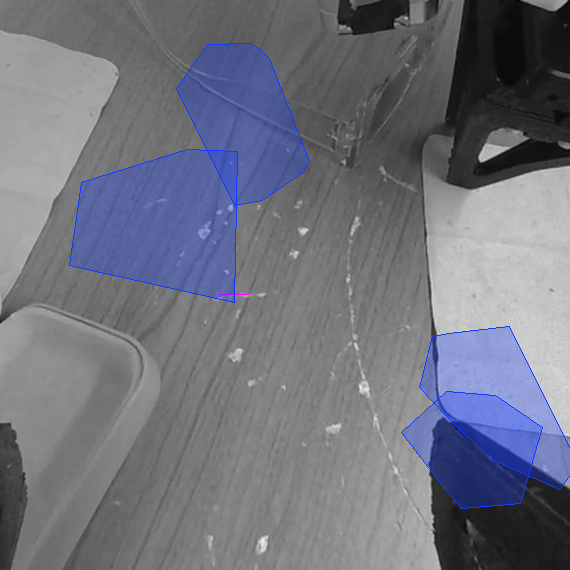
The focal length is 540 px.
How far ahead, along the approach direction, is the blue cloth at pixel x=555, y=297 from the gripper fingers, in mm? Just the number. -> 140
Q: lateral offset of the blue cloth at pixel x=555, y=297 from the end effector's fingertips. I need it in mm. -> right: 147
